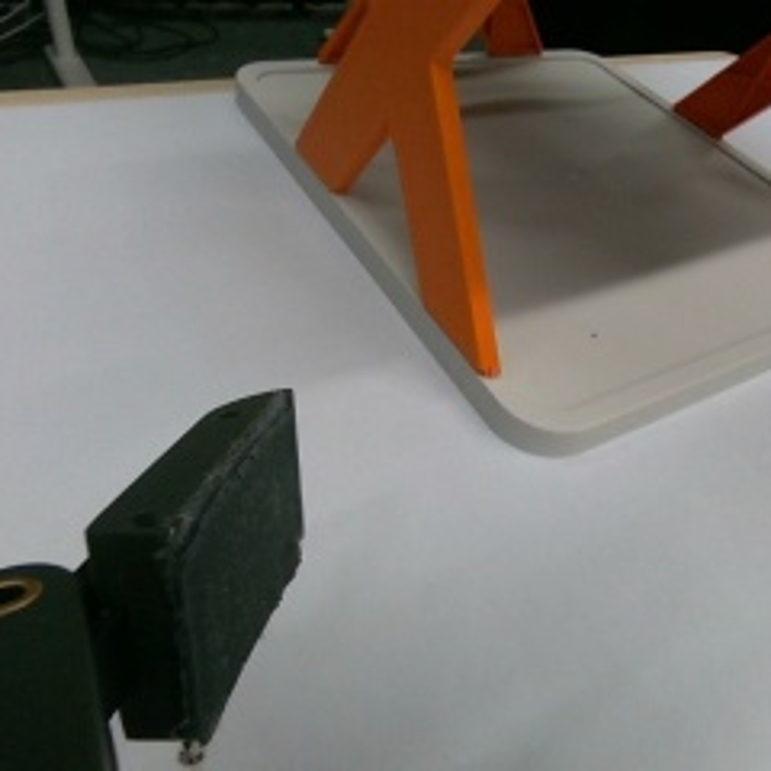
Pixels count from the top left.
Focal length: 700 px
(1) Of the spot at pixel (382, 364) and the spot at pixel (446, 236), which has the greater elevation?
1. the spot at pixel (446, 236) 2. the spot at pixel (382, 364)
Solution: 1
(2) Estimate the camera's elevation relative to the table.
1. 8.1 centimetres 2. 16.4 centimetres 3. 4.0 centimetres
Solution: 2
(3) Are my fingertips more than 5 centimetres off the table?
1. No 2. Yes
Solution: 2
